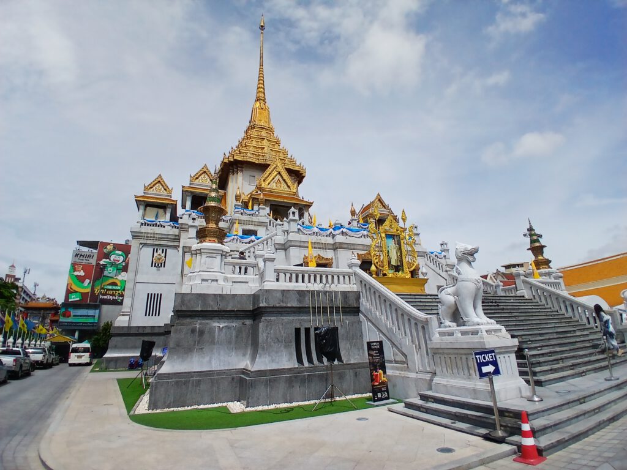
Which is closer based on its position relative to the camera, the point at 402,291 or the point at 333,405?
the point at 333,405

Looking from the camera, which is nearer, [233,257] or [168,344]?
[168,344]

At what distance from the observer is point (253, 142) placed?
4588 centimetres

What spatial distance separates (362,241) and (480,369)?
16.3m

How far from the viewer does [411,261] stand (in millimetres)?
17641

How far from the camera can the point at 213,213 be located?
1284cm

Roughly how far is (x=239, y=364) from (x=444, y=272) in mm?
16371

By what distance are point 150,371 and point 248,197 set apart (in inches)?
861

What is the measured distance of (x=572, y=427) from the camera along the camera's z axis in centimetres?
560

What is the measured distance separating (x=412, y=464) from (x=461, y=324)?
400 centimetres

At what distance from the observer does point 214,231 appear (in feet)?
38.5

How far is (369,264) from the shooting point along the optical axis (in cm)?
2139

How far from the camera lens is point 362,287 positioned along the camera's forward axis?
11.5m

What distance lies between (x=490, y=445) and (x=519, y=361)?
3.48m

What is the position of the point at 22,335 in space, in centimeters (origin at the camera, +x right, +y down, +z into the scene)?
(-3788, 1302, 4462)

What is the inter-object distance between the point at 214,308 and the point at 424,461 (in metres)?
7.04

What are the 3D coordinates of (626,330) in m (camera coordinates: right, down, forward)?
(11.11, 3.40, 12.17)

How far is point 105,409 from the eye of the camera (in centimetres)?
956

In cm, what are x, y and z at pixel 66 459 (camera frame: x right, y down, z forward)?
(-400, 364, 555)

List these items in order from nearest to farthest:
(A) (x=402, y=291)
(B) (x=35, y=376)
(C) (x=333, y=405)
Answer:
(C) (x=333, y=405)
(A) (x=402, y=291)
(B) (x=35, y=376)

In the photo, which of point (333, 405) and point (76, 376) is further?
point (76, 376)

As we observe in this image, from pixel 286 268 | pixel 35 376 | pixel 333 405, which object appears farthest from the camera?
pixel 35 376

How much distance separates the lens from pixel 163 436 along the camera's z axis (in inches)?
261
